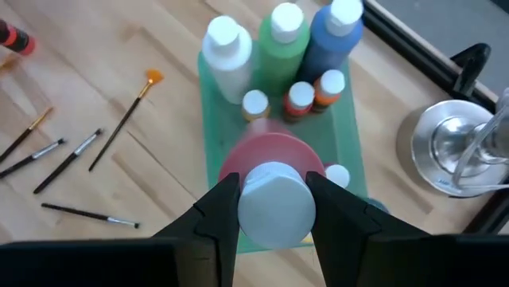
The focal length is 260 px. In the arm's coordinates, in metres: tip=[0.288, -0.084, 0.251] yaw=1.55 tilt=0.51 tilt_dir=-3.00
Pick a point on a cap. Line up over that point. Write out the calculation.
Cap: pixel (287, 17)
Going straight down, the gripper lands at: (278, 185)
Offset right in the image ≈ 0.009 m
Offset up in the image ≈ 0.140 m
Image right, in the arm's axes = (cos(yaw), sin(yaw)) = (cos(1.55), sin(1.55)) = (0.021, 1.000)
Image up, in the arm's axes = (-sin(yaw), cos(yaw)) = (-1.000, 0.021)
Move = offset right × image right + offset up × image up = 0.009 × (0.021, 1.000) + 0.140 × (-1.000, 0.021) = (-0.140, 0.012) m
Target = tip + move = (0.288, -0.084) + (-0.140, 0.012) = (0.148, -0.072) m
Distance to move = √((-0.140)² + 0.012²) = 0.141 m
Lined up already (within 0.02 m)? 0.141 ≥ 0.02, so no
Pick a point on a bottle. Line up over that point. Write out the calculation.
Bottle: pixel (227, 46)
Going straight down, the gripper lands at: (278, 185)
Offset right in the image ≈ -0.043 m
Offset up in the image ≈ 0.116 m
Image right, in the arm's axes = (cos(yaw), sin(yaw)) = (cos(1.55), sin(1.55)) = (0.021, 1.000)
Image up, in the arm's axes = (-sin(yaw), cos(yaw)) = (-1.000, 0.021)
Move = offset right × image right + offset up × image up = -0.043 × (0.021, 1.000) + 0.116 × (-1.000, 0.021) = (-0.117, -0.041) m
Target = tip + move = (0.288, -0.084) + (-0.117, -0.041) = (0.171, -0.125) m
Distance to move = √((-0.117)² + (-0.041)²) = 0.124 m
Lined up already (within 0.02 m)? 0.124 ≥ 0.02, so no
